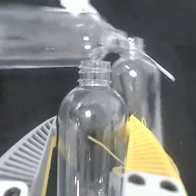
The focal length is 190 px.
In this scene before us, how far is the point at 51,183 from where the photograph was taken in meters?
0.166

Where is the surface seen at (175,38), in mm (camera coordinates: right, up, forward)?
(94, 72, 234)

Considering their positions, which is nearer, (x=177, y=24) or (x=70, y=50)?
(x=70, y=50)

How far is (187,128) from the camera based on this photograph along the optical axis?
0.754ft

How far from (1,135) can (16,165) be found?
0.292ft

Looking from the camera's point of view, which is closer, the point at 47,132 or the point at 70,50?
the point at 47,132

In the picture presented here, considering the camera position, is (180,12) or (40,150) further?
(180,12)

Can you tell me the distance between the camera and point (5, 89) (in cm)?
16.2

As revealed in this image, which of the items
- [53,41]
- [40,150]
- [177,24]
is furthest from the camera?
[177,24]

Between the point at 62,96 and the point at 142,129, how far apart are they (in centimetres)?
9.1

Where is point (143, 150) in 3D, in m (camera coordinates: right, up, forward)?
(0.023, -0.027, 0.099)

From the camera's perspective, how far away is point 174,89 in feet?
0.748

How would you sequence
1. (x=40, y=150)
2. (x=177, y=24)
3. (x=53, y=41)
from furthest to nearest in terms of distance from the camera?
1. (x=177, y=24)
2. (x=53, y=41)
3. (x=40, y=150)

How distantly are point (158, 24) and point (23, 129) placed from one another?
191mm

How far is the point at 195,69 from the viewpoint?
0.241 meters

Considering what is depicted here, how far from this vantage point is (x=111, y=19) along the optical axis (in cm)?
20.5

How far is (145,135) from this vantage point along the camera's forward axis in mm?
110

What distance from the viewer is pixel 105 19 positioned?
0.663ft

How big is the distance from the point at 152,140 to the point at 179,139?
0.451 feet

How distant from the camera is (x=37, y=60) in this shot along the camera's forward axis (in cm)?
14.7

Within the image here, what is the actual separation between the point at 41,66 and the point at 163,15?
0.164 metres

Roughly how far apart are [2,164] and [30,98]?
0.310 ft

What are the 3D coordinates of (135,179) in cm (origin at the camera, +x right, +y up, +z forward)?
(1.6, -3.4, 8.0)
